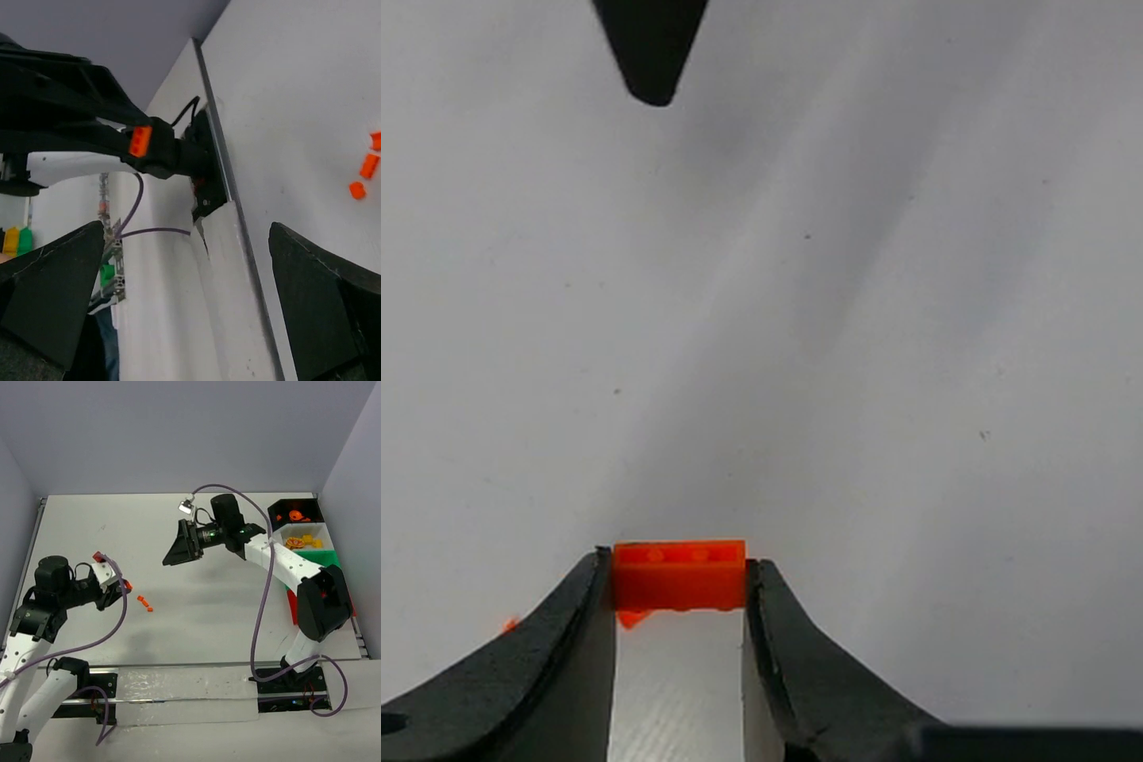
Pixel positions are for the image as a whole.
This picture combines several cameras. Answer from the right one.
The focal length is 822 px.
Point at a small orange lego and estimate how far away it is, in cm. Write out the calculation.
Position in the image: (679, 574)
Opposite edges: (678, 543), (680, 610)
Span in pixels = √((680 - 678)² + (610 - 543)²) = 67 px
True span ≈ 1.2 cm
Depth = focal length × true span / span in pixels = 822 × 1.2 / 67 = 14.7 cm
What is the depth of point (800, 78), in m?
0.462
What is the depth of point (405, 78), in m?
0.501
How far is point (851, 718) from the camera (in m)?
0.078
